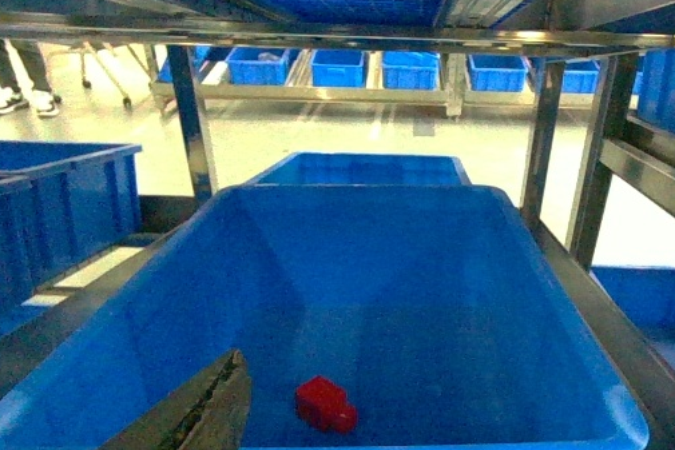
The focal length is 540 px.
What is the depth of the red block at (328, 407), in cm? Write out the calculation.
Actual span ~ 6.2 cm
Opposite edges: (295, 391), (356, 421)
Apparent span = sqrt((356 - 295)**2 + (421 - 391)**2) = 68 px
Distance from the camera = focal length * actual span / apparent span = 540 * 6.2 / 68 = 49.2 cm
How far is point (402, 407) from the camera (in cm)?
52.6
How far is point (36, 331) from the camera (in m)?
0.59
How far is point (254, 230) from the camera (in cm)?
64.6
